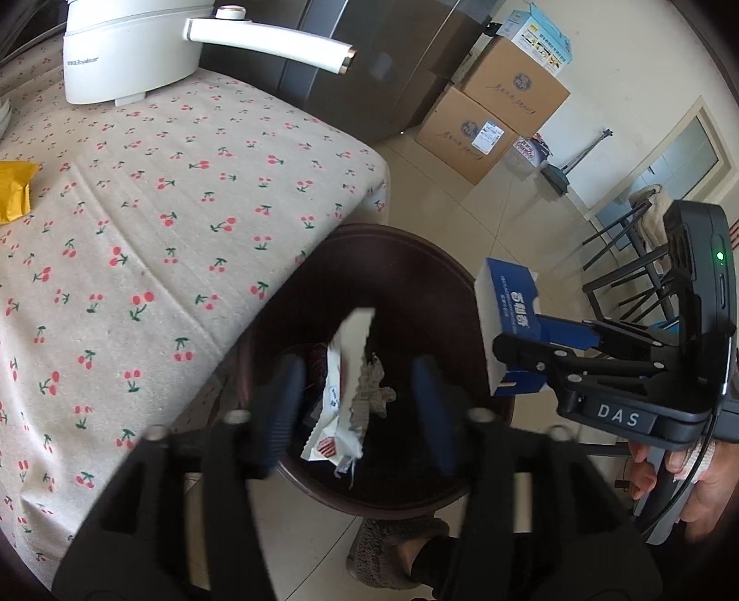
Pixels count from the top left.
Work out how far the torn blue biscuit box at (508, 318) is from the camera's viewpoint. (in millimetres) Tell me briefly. Roughly 168 mm.
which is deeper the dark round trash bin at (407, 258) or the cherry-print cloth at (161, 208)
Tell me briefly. The dark round trash bin is farther.
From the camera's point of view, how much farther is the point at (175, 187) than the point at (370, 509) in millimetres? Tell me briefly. 24 mm farther.
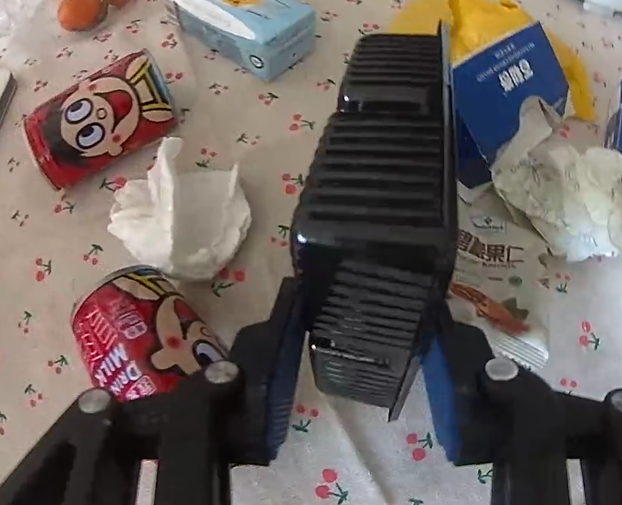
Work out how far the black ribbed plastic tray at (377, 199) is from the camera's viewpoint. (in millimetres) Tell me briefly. Roughly 93 mm.
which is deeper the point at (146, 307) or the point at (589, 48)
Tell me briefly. The point at (589, 48) is farther.
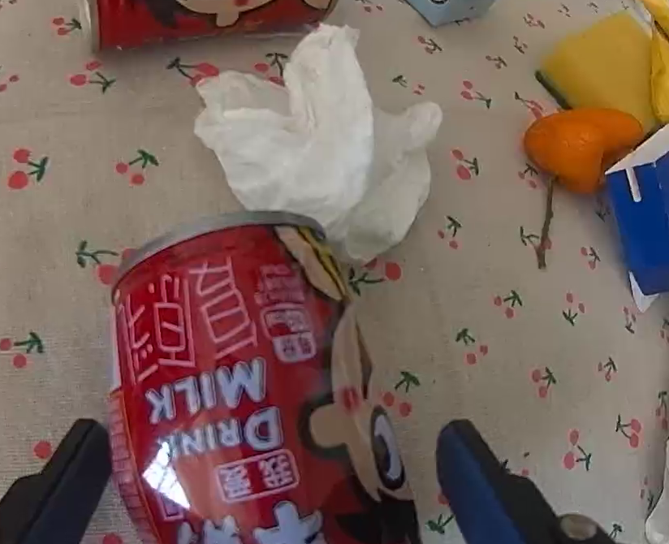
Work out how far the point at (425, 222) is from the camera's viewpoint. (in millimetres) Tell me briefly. Roughly 167 mm.
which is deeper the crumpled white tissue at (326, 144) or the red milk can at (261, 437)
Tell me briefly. The crumpled white tissue is farther.
